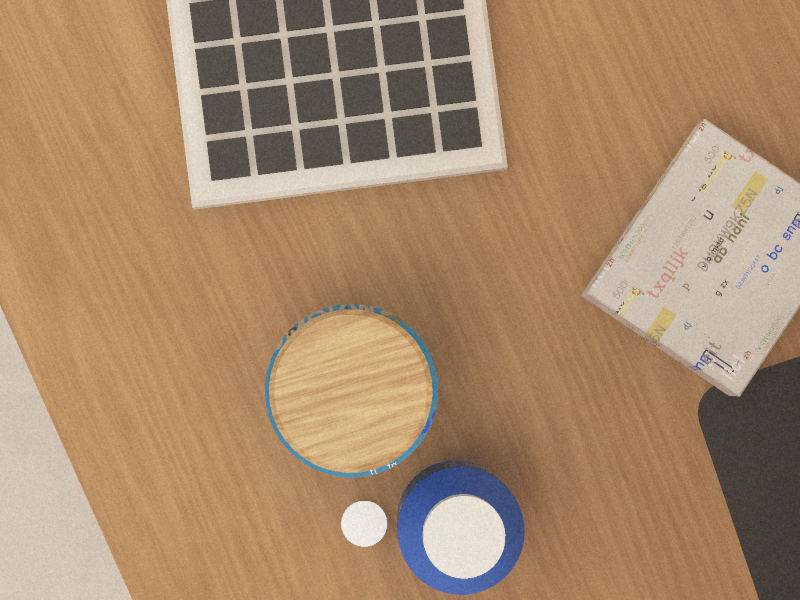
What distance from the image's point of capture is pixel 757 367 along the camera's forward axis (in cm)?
82.5

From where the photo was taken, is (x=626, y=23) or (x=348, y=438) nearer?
(x=348, y=438)

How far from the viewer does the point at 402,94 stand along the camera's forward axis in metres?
0.84

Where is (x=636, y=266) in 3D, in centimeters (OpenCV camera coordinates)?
(9.5, -1.3, 82.6)

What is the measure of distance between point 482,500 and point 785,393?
0.545 ft

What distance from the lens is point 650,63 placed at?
0.86m

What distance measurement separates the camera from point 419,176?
33.21 inches

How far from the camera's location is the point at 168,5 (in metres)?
0.84

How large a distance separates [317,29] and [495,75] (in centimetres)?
7.5

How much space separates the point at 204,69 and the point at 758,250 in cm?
23.5

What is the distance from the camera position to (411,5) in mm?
842

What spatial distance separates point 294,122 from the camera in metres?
0.84

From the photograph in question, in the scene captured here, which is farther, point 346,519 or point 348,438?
point 346,519

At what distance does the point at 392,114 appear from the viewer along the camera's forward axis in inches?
33.19

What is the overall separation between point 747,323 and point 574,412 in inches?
3.20

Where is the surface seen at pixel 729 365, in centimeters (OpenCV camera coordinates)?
(13.2, 2.6, 82.5)

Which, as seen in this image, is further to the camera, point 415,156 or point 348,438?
point 415,156

